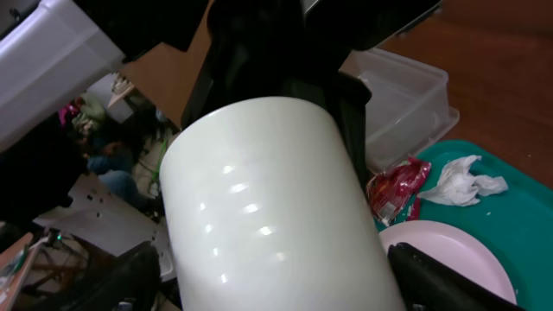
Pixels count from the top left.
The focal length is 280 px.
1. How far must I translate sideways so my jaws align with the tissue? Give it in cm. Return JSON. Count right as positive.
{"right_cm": 28}
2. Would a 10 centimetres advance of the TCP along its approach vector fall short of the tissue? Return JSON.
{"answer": true}
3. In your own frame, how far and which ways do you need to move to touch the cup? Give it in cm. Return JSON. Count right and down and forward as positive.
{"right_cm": 0, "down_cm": -3, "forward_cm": -1}
